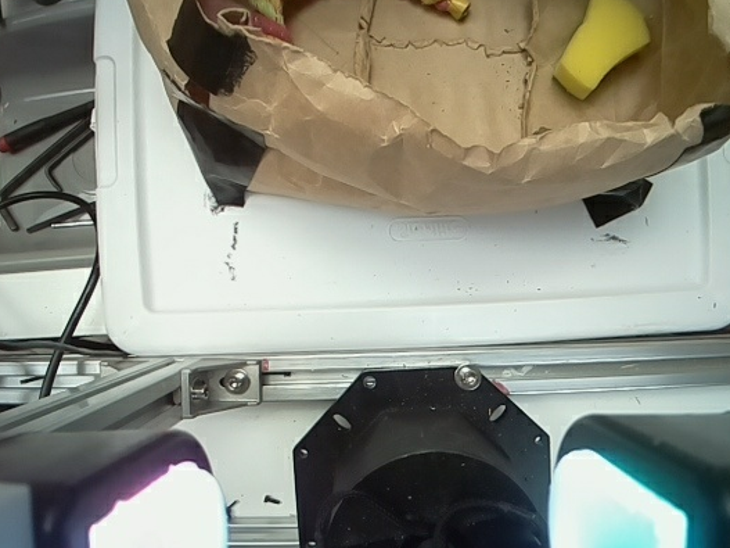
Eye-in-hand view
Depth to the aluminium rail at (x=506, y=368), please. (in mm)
283 mm
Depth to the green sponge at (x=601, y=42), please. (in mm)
265 mm
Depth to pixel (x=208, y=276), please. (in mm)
295 mm
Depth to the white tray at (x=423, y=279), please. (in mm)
291 mm
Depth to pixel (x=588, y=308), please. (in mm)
285 mm
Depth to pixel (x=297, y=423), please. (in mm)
292 mm
